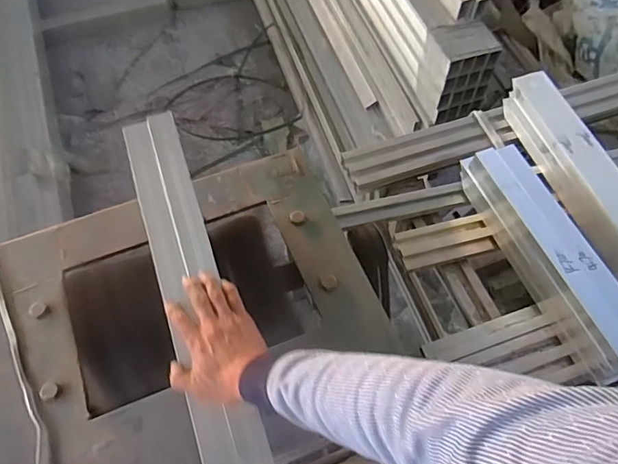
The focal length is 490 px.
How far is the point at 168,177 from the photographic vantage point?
2.431 feet

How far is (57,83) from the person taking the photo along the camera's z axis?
1.926 m

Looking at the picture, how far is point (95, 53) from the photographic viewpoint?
2051mm

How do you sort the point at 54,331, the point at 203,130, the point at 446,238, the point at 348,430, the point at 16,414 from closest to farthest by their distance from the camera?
the point at 348,430
the point at 16,414
the point at 54,331
the point at 446,238
the point at 203,130

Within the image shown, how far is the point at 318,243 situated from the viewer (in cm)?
78.9

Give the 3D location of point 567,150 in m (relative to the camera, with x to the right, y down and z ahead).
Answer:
(0.523, -0.162, 0.996)

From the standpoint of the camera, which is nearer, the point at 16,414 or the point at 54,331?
the point at 16,414

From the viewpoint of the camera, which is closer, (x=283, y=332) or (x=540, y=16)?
(x=283, y=332)

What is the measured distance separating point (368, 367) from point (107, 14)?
219.3cm

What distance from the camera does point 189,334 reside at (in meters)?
0.601

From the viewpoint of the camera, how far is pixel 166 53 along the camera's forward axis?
2079mm

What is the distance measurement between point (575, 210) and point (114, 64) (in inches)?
70.95

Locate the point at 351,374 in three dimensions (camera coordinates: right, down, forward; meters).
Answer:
(0.040, 0.133, 0.447)

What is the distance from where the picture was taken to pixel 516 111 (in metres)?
1.100

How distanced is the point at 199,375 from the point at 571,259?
0.642 m

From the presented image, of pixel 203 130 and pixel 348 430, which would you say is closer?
pixel 348 430

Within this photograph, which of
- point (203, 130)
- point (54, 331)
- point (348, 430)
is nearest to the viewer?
point (348, 430)

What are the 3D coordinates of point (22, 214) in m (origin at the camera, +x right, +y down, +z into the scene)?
(-0.791, -0.044, 1.373)

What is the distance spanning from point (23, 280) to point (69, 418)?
0.781ft

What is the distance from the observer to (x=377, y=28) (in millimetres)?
1678

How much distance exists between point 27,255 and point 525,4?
182.8 cm

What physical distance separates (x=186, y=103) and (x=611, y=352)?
1.675 meters

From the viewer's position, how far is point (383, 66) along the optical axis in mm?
1668
